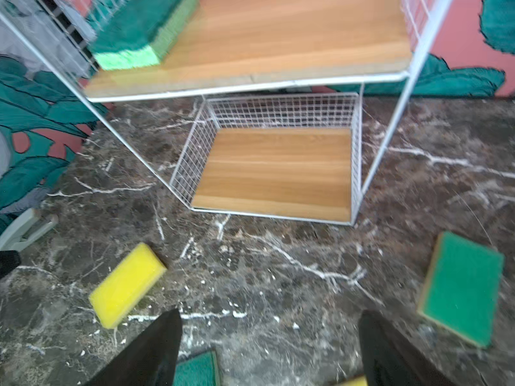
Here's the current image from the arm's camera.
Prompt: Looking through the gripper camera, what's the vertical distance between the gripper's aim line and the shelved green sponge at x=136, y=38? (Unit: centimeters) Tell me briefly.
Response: Estimate: 12 cm up.

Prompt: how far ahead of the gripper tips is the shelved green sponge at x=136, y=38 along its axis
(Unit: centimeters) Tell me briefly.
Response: 18 cm forward.

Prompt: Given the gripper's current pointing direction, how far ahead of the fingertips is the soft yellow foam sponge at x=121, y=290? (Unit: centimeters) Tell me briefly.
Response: 20 cm in the pointing direction.

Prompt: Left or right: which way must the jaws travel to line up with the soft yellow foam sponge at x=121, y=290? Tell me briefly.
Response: It's left for the soft yellow foam sponge at x=121, y=290.

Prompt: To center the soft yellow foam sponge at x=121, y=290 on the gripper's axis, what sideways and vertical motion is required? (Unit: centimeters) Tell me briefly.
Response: Move 24 cm left and 20 cm down.

